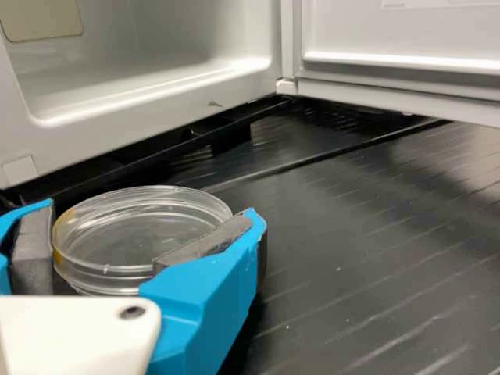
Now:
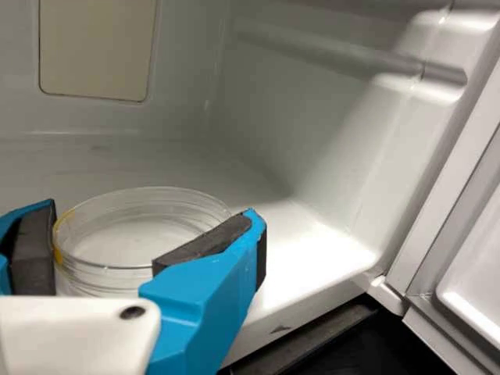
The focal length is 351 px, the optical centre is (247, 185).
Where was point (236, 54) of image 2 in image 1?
out of view
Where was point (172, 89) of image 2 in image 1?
[99, 17]
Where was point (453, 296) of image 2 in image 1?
[311, 53]
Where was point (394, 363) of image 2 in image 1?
[303, 122]
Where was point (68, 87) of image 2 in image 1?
[23, 34]
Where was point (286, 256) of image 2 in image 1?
[209, 72]
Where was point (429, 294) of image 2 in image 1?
[302, 63]
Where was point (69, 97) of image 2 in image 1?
[27, 42]
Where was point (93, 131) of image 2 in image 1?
[53, 66]
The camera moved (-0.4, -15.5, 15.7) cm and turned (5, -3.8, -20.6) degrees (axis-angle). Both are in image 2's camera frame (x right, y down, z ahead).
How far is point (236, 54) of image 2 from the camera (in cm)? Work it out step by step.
Match in image 1: out of view, so can't triangulate
Depth: about 43.2 cm
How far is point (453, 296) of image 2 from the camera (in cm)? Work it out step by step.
Match in image 1: (311, 53)
Lens distortion: small
Corrected for the turn = (311, 53) rotated by (-5, 3.8, 20.6) degrees = (370, 119)
Parallax in y = 119 - 296 = -177 px
Pixels from centre = 119 - 185 = -66 px
Depth = (focal length * move down - pixels from centre * move ahead) / parallax = (351 * (-15.5) - (-66) * 15.7) / (-177) = (-5440.5 - (-1036.2)) / (-177) = -4404.3 / (-177) = 24.9 cm
